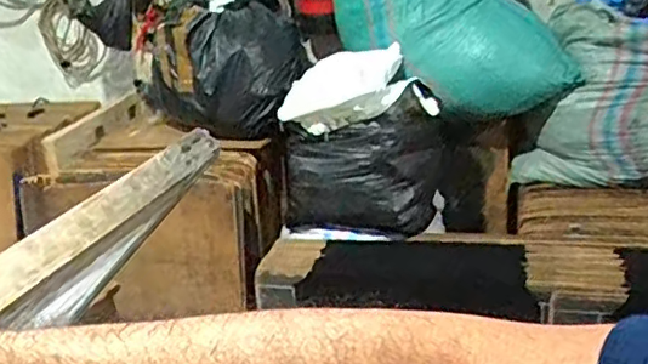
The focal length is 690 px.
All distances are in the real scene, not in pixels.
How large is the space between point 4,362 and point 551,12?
6.269 ft

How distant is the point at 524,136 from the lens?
204.2 centimetres

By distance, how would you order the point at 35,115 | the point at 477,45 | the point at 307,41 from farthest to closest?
the point at 35,115
the point at 307,41
the point at 477,45

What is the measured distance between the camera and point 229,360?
0.263 meters

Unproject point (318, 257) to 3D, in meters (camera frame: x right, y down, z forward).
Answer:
(-0.014, 0.199, 1.814)

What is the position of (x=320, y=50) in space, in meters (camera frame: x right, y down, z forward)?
(-0.010, -0.448, 2.348)

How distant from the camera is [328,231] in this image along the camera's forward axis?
75.18 inches

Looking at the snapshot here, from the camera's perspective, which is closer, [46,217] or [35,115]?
[46,217]

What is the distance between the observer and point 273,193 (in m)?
2.016

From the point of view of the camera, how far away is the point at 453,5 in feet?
6.102

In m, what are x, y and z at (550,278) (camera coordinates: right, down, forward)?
(0.512, 0.218, 1.561)

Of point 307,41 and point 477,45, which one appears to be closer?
point 477,45

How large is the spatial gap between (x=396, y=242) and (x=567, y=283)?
466mm

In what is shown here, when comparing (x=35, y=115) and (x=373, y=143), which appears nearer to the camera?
(x=373, y=143)

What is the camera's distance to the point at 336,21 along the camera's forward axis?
2206 millimetres

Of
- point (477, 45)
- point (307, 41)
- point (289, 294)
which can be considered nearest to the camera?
point (289, 294)

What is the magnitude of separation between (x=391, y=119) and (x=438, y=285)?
1.493 feet

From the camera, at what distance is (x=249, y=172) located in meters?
1.930

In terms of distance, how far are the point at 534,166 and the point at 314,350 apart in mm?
1908

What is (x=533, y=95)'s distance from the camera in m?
1.986

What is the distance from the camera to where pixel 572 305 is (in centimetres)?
153.7

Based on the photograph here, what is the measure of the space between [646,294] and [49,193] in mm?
1583

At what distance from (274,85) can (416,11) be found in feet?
1.586
